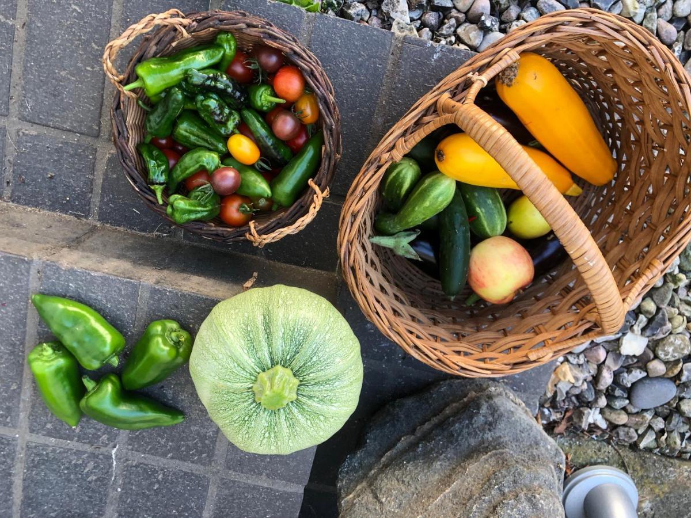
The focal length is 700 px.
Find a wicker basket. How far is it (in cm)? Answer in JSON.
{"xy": [246, 38], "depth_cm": 76.6}
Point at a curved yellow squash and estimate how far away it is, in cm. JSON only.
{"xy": [490, 170], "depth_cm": 72.7}
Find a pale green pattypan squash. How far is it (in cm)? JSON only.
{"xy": [276, 369], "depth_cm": 68.4}
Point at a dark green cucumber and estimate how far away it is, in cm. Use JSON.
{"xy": [454, 246], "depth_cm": 75.3}
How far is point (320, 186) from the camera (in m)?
0.753
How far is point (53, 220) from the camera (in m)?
0.895
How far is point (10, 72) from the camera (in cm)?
85.4
